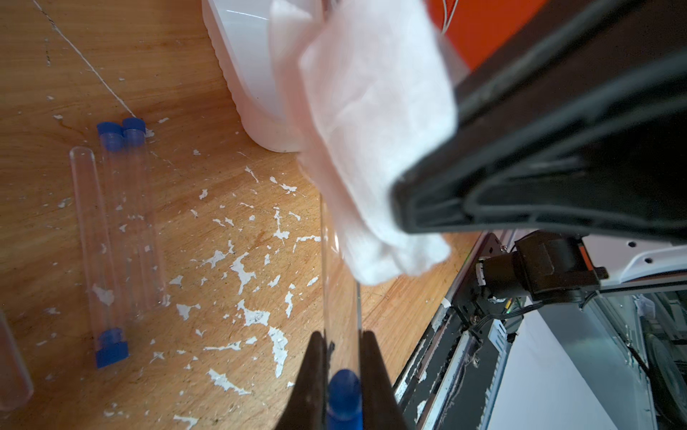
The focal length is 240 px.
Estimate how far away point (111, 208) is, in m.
0.197
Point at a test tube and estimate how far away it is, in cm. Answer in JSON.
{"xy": [106, 303], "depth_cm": 17.6}
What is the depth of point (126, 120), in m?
0.219
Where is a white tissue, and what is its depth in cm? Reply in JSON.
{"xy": [363, 84], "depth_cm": 4.7}
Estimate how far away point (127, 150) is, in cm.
21.5
